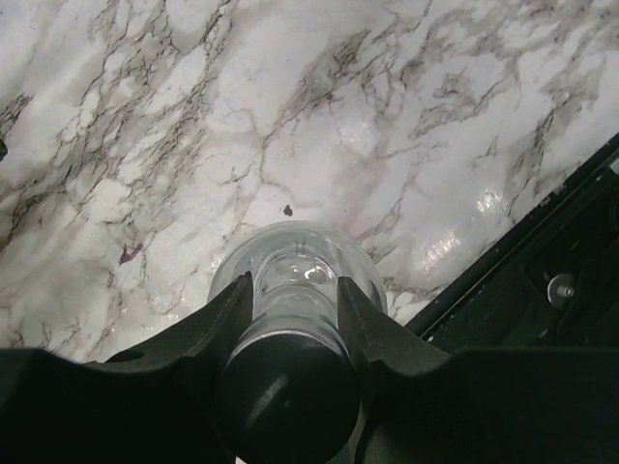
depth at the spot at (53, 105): 34 centimetres.
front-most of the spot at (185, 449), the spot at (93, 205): The spot at (185, 449).
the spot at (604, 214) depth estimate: 31 centimetres.
